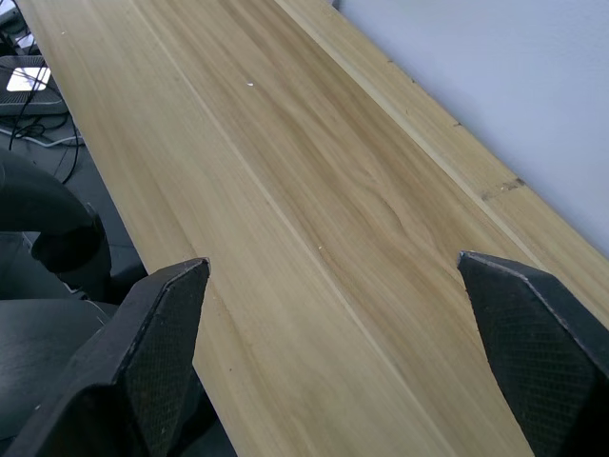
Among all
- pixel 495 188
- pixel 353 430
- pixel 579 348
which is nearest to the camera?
pixel 579 348

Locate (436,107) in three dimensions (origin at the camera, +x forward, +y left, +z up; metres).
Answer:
(0.347, -0.123, 0.118)

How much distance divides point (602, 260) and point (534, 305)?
28.8 centimetres

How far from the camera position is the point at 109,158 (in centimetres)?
29.3

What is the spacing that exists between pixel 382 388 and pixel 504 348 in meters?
0.165

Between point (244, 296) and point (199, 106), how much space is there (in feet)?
0.587

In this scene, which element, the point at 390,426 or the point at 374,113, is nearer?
the point at 390,426

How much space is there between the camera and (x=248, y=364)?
0.230m

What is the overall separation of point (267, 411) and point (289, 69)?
29.5cm

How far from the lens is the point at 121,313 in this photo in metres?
0.070

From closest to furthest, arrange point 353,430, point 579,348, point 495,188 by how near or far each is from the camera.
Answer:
point 579,348
point 353,430
point 495,188

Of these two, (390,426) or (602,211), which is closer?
(390,426)

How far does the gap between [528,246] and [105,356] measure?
30.5 cm

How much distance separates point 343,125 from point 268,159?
0.077 meters

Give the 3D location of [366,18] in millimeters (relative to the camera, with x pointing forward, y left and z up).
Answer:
(424, -71, 248)

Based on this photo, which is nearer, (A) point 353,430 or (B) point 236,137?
(A) point 353,430

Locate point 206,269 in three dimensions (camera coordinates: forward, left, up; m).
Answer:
(0.105, 0.028, -0.011)

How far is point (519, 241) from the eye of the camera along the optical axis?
0.939 ft

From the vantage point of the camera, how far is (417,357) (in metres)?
0.240

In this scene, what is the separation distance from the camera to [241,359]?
0.231m

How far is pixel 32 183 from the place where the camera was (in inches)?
16.19

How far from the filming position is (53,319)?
266 millimetres

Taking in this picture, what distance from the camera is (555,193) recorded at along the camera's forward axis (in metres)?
0.348
